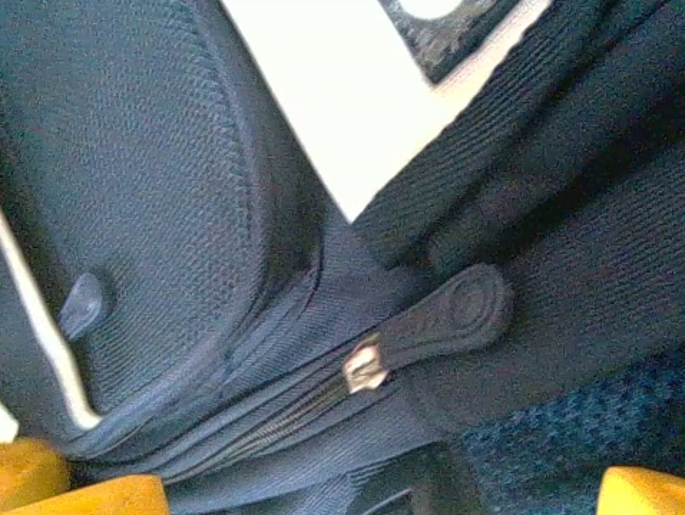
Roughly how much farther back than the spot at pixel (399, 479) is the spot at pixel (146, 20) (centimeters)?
Depth difference is 2.2 cm.
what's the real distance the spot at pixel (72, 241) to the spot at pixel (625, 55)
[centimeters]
Roughly 14.5 cm in a straight line.
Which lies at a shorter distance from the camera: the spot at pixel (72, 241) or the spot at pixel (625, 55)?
Looks like the spot at pixel (625, 55).
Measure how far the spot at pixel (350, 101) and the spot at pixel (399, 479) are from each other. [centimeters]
They're about 7.4 cm apart.
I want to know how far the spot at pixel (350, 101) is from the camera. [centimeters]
Looks like 10.6 cm.
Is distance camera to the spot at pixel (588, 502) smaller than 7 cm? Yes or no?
No
